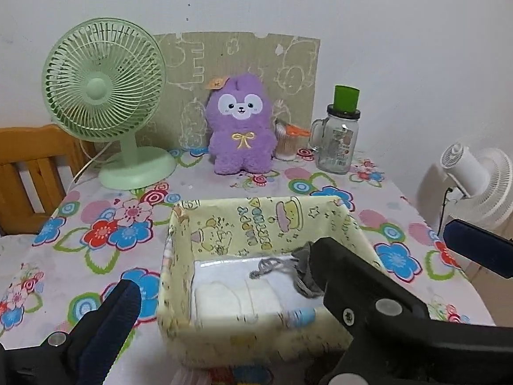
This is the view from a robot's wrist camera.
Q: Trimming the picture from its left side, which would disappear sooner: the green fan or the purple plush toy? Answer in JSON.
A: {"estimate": "the green fan"}
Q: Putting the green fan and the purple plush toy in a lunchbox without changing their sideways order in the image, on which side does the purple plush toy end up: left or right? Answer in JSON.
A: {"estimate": "right"}
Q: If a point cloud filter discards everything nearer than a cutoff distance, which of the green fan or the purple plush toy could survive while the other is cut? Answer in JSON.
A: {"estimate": "the purple plush toy"}
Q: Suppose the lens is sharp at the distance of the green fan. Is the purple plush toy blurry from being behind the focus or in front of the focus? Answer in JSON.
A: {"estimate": "behind the focus"}
